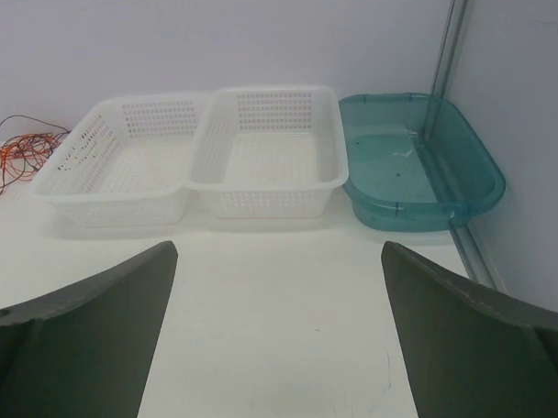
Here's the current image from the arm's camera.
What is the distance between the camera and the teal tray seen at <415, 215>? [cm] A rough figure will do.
52

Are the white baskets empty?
Yes, both white baskets are empty.

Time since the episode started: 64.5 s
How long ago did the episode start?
64.5 seconds ago

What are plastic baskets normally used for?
They are used for storing and sorting small items.

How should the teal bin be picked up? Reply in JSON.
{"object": "teal bin", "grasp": "pinch the rim", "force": "gentle", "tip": "keep it level while lifting"}

